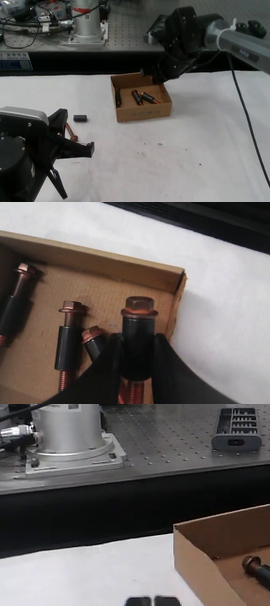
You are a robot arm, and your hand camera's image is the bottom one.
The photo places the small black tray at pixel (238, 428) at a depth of 61.8 centimetres.
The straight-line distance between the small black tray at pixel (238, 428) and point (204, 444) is 5.4 centimetres.
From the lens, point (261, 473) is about 54.6 centimetres away.
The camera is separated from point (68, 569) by 43.8 centimetres.
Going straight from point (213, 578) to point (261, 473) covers 24.8 centimetres.
